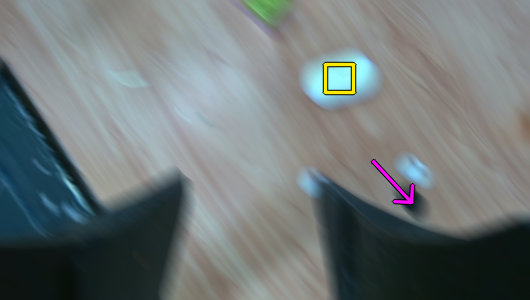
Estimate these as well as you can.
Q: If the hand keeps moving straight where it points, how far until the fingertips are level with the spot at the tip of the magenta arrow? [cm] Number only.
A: 5
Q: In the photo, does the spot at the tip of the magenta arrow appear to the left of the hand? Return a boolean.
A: False
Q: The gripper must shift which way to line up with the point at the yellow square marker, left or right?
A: right
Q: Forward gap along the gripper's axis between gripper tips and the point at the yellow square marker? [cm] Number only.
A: 13
